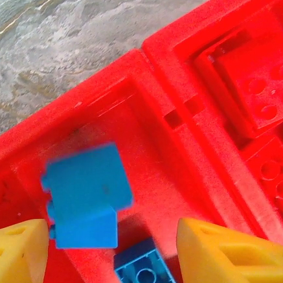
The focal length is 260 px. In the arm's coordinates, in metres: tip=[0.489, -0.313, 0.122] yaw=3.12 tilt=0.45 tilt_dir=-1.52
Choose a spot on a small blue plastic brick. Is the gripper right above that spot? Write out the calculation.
Small blue plastic brick: at (86, 203)
Going straight down, the gripper lands at: (114, 197)
Offset right in the picture ≈ -0.017 m
Offset up in the picture ≈ -0.003 m
Picture right, in the arm's axes = (cos(yaw), sin(yaw)) = (cos(3.12), sin(3.12)) = (-1.000, 0.022)
Picture up, in the arm's axes = (-sin(yaw), cos(yaw)) = (-0.022, -1.000)
Move = offset right × picture right + offset up × picture up = -0.017 × (-1.000, 0.022) + (-0.003) × (-0.022, -1.000) = (0.017, 0.003) m
New position = tip + move = (0.489, -0.313) + (0.017, 0.003) = (0.506, -0.310) m
Distance to move = √(0.017² + 0.003²) = 0.017 m
Lined up (within 0.02 m)? 0.017 < 0.02, so yes
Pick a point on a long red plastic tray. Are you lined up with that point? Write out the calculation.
Long red plastic tray: at (157, 67)
Going straight down, the gripper lands at: (114, 197)
Offset right in the picture ≈ 0.019 m
Offset up in the picture ≈ 0.064 m
Picture right, in the arm's axes = (cos(yaw), sin(yaw)) = (cos(3.12), sin(3.12)) = (-1.000, 0.022)
Picture up, in the arm's axes = (-sin(yaw), cos(yaw)) = (-0.022, -1.000)
Move = offset right × picture right + offset up × picture up = 0.019 × (-1.000, 0.022) + 0.064 × (-0.022, -1.000) = (-0.020, -0.064) m
New position = tip + move = (0.489, -0.313) + (-0.020, -0.064) = (0.469, -0.377) m
Distance to move = √((-0.020)² + (-0.064)²) = 0.067 m
Lined up (within 0.02 m)? 0.067 ≥ 0.02, so no
